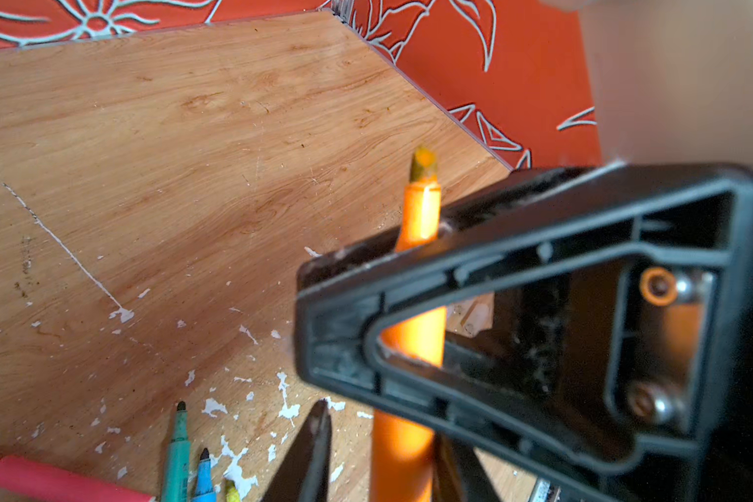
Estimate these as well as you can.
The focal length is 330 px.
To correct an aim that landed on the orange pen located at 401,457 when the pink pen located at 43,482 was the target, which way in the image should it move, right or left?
Left
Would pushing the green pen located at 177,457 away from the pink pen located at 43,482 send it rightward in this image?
Yes
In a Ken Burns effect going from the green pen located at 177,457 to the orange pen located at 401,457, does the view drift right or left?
Right
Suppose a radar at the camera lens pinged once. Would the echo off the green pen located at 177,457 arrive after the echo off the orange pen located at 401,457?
Yes
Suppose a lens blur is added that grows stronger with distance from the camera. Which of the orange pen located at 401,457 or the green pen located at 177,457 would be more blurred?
The green pen
